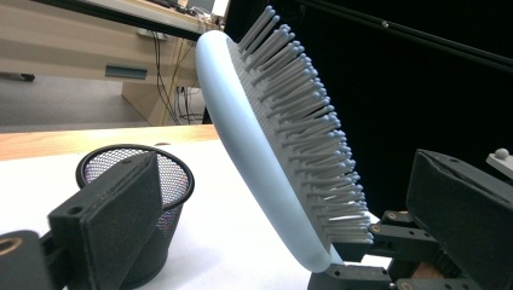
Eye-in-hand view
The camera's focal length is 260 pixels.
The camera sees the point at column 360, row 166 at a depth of 125.2 centimetres.
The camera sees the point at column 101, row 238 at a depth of 6.0 centimetres.
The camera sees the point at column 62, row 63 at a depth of 117.4 centimetres.
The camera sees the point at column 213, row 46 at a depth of 9.6 centimetres.
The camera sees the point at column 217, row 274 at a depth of 27.1 centimetres.
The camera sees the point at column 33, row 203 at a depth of 26.5 centimetres.
